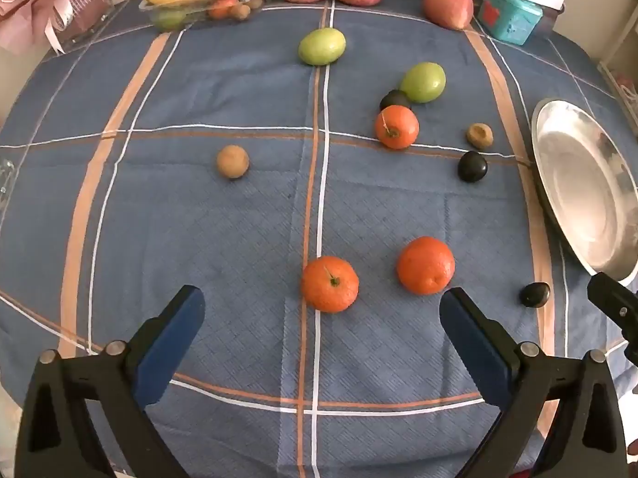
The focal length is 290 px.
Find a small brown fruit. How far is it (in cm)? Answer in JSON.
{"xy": [231, 160], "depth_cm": 21.0}
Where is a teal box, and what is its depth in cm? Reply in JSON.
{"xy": [510, 18], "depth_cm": 28.2}
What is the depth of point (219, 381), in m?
0.162
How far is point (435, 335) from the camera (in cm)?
17.8
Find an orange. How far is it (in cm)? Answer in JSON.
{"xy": [426, 263], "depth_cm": 17.0}
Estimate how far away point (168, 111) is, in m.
0.251
